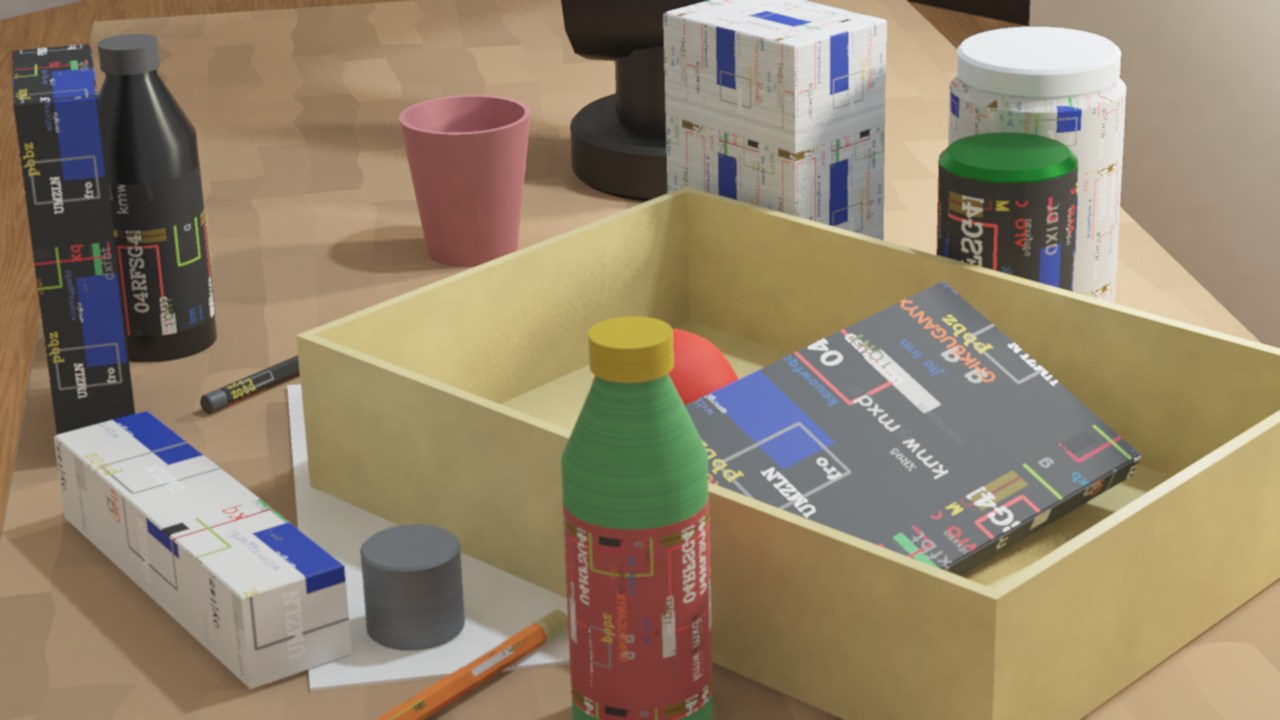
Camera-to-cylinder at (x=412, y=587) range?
97cm.
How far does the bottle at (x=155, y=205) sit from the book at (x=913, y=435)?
43cm.
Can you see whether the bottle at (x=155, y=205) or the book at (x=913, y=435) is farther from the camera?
The bottle.
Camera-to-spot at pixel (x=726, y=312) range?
127cm.
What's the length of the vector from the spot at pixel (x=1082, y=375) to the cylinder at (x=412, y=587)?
34cm.
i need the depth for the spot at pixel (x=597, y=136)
148cm.
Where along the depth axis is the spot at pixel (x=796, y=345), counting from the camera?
124cm.
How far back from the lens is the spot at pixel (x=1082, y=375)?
112cm.
